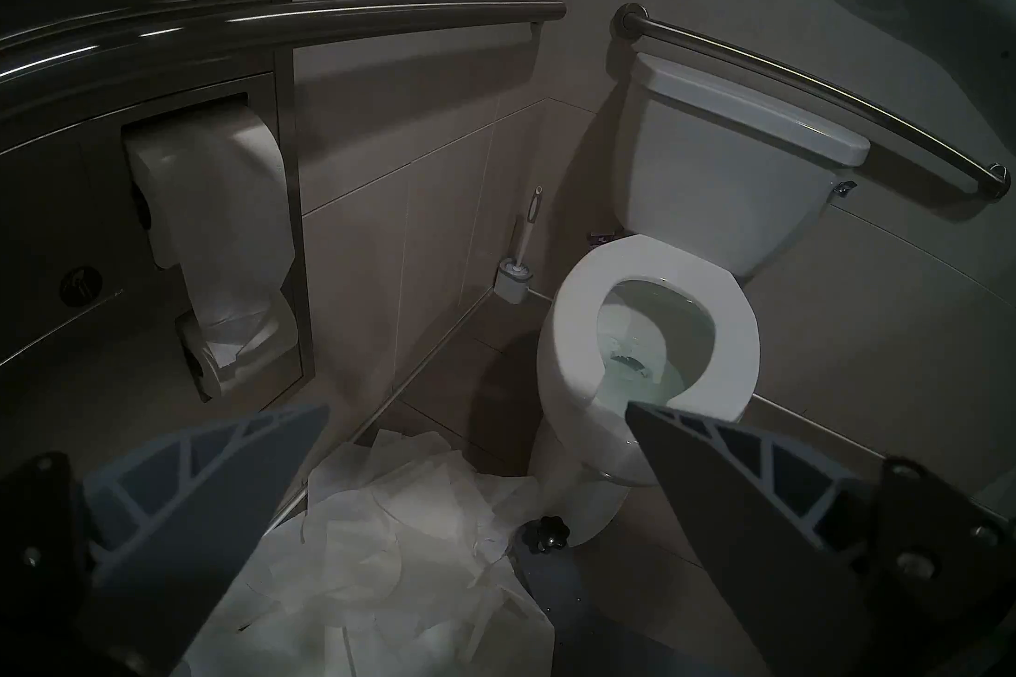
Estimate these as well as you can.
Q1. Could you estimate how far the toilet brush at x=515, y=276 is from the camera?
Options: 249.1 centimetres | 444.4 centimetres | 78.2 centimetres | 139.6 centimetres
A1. 139.6 centimetres

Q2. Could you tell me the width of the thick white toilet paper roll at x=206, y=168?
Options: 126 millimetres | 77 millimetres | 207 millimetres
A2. 126 millimetres

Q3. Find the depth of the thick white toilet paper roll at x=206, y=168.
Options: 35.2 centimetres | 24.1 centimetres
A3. 35.2 centimetres

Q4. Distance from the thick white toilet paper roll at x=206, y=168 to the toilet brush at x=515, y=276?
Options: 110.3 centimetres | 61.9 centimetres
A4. 110.3 centimetres

